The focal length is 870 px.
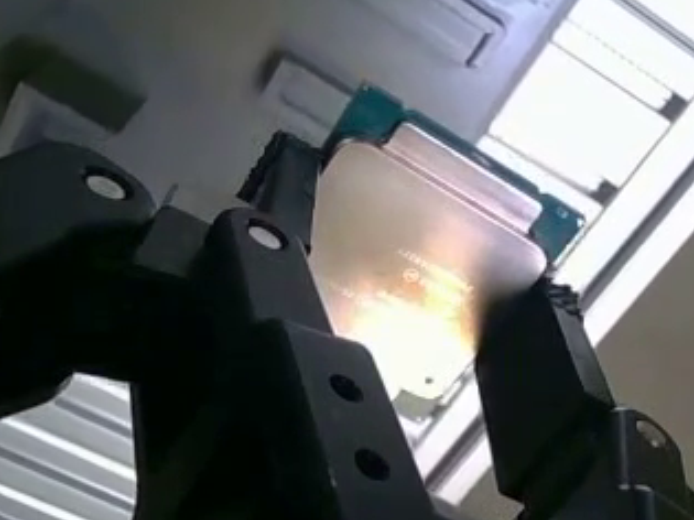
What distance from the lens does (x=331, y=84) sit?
0.981 feet

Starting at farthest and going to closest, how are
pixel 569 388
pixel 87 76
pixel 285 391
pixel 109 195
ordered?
pixel 87 76, pixel 569 388, pixel 109 195, pixel 285 391

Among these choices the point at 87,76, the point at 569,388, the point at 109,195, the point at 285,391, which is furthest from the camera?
the point at 87,76

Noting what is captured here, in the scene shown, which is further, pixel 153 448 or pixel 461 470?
pixel 461 470

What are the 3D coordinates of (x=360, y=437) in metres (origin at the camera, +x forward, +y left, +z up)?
(0.079, -0.001, -0.016)

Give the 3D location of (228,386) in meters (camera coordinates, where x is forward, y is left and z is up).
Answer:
(0.091, 0.012, -0.013)

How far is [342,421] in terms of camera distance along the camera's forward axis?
8.0 cm

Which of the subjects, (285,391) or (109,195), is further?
(109,195)

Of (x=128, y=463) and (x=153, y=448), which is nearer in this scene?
(x=153, y=448)

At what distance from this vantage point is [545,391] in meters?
0.13

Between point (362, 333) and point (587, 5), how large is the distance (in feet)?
0.63

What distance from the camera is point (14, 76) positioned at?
1.009 ft

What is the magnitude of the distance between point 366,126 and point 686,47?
0.21 m

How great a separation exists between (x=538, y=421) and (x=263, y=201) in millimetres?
53

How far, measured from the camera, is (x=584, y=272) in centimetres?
34.4

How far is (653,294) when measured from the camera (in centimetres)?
126.5

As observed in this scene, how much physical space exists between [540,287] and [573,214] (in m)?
0.01

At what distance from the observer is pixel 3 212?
0.306 ft

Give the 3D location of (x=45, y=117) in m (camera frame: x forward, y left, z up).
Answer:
(0.282, 0.096, 0.045)

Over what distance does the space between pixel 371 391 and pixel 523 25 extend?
0.760 feet

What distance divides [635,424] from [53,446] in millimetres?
328

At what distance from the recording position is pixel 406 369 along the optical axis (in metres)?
0.16

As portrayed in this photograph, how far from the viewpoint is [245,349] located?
9.1 cm
